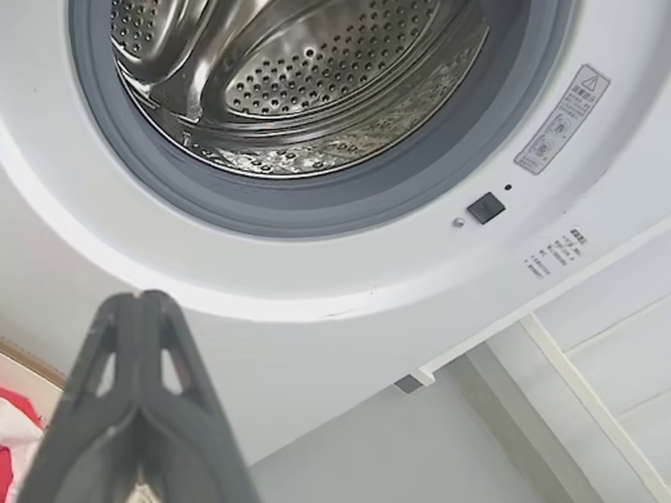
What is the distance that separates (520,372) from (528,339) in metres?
0.106

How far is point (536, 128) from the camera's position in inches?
20.77

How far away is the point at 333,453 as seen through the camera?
1.106 meters

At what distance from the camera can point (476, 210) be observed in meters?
0.566

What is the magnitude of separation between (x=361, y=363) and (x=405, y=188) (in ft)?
0.591

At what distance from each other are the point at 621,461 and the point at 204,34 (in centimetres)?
176.9

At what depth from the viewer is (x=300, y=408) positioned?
2.168 ft

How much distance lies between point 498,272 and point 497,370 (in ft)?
5.292

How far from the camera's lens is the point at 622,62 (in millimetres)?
504

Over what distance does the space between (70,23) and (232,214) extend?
0.199m

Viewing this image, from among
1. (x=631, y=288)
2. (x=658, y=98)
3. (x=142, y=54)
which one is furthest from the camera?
(x=631, y=288)

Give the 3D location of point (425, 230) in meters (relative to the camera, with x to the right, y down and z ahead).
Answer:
(0.071, -0.017, 0.570)

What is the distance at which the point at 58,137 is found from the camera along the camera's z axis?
46.6 cm

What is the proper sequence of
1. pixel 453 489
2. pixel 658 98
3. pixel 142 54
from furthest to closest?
pixel 453 489, pixel 142 54, pixel 658 98

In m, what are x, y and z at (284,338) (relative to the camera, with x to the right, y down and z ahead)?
(-0.048, 0.081, 0.597)

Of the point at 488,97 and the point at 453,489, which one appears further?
the point at 453,489

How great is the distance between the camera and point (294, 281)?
0.581 metres

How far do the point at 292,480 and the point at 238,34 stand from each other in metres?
0.647

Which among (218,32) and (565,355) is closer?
(218,32)

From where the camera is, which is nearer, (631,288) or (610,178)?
(610,178)

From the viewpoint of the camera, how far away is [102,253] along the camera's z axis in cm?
52.1

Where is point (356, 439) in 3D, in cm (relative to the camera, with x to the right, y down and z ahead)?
(3.5, 34.5, 120.1)

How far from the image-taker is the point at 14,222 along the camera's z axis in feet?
1.577
